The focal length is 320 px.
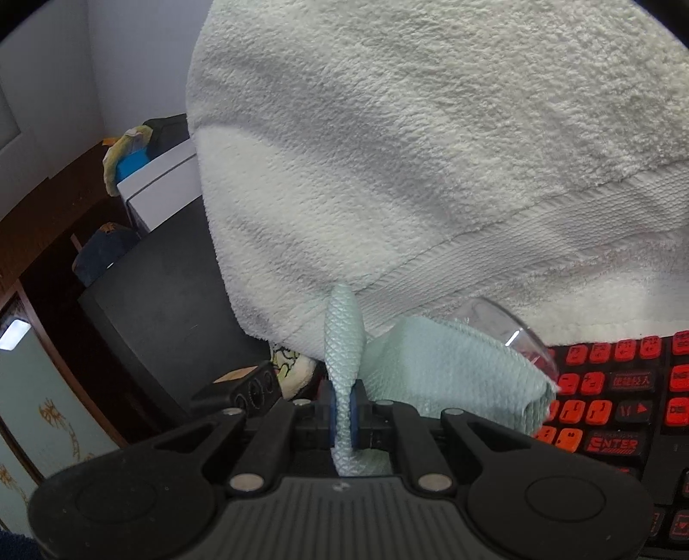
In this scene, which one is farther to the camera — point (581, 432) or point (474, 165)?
point (474, 165)

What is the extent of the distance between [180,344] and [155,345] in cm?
4.0

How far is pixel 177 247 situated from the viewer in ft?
1.47

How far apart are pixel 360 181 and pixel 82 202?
2248 mm

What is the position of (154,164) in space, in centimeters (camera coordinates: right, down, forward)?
(-33.5, -26.5, 45.5)

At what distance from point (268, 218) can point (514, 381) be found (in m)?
0.26

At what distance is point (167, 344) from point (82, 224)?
1903 mm

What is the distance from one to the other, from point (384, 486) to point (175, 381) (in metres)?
0.45

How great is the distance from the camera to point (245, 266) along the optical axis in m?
0.33

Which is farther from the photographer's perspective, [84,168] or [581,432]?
[84,168]

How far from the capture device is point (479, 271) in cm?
22.7

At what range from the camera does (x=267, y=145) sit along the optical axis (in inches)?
10.93

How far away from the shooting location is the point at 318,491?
0.05 meters

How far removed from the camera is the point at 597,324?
0.554ft

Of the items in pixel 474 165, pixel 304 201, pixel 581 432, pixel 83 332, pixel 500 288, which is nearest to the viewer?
pixel 581 432

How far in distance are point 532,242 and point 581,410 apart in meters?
0.12

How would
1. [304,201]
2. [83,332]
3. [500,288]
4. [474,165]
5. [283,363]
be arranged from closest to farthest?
[474,165] < [500,288] < [304,201] < [283,363] < [83,332]

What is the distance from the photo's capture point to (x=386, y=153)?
0.21m

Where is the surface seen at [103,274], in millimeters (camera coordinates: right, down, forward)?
(-370, -59, 393)

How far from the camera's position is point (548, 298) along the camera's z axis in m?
0.21

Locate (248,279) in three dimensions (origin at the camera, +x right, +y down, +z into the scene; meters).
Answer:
(-0.100, -0.035, 0.332)

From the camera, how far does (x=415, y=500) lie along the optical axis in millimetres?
50

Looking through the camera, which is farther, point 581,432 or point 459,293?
point 459,293
